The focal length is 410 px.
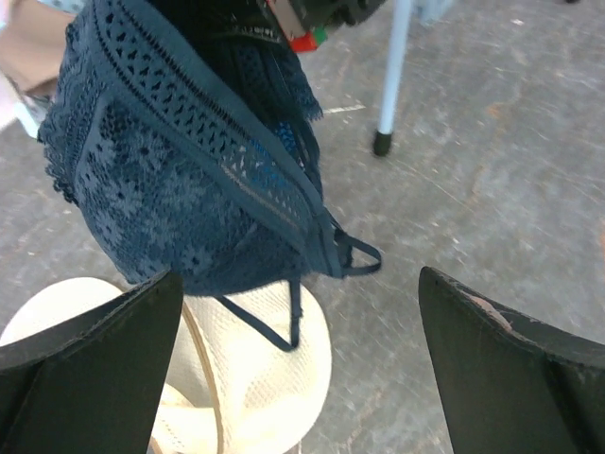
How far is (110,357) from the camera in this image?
0.093 m

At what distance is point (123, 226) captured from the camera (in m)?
0.175

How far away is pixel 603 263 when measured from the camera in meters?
0.345

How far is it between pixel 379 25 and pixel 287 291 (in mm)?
345

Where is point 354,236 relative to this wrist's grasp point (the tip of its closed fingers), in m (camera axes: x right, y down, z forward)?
(0.051, -0.009, 0.248)

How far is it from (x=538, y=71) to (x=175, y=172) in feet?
1.410

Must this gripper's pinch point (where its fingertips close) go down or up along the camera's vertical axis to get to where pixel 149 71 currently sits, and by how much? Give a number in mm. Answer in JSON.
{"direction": "up", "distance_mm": 71}

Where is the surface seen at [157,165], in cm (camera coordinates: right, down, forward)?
(-5.5, -2.3, 15.4)

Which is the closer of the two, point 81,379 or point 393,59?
point 81,379

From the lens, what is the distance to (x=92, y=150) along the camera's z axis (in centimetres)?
15.6

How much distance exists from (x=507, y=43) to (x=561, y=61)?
0.060m

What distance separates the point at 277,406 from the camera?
1.081 feet

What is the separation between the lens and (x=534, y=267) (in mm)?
355

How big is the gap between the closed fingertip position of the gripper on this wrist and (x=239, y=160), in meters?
0.050

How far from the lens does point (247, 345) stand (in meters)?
0.321

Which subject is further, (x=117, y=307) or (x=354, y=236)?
(x=354, y=236)

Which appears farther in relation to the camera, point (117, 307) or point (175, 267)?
point (175, 267)

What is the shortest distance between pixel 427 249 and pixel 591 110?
220 mm

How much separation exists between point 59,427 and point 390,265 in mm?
330

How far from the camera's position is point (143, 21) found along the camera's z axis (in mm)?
130

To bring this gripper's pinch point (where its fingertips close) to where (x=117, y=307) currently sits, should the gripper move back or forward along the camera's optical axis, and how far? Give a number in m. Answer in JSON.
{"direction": "back", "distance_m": 0.045}

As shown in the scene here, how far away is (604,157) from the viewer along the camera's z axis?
38.0 centimetres

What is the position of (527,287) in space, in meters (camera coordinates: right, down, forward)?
(0.194, 0.052, 0.350)

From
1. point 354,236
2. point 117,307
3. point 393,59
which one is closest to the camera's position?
point 117,307

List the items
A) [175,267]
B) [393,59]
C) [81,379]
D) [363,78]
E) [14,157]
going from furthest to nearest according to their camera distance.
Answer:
[14,157]
[363,78]
[393,59]
[175,267]
[81,379]

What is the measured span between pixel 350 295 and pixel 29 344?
31.2 centimetres

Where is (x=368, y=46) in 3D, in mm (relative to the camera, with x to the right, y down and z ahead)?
(78, -214, 485)
